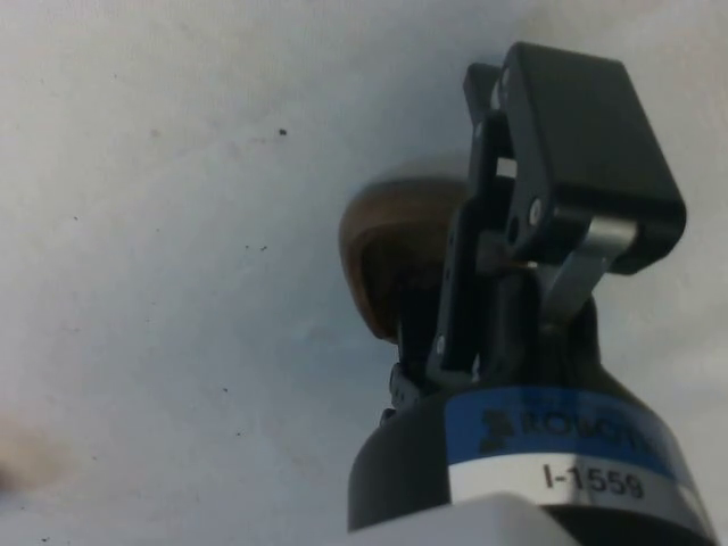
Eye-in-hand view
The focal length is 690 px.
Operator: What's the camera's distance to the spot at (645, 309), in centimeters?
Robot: About 32.5 cm.
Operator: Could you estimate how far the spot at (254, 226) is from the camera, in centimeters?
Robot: About 28.9 cm.
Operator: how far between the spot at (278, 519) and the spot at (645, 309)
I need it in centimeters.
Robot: About 32.2 cm.
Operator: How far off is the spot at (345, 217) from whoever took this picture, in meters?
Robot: About 0.276 m.
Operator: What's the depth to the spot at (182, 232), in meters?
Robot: About 0.293 m.
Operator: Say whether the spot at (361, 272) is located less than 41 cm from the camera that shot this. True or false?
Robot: True.
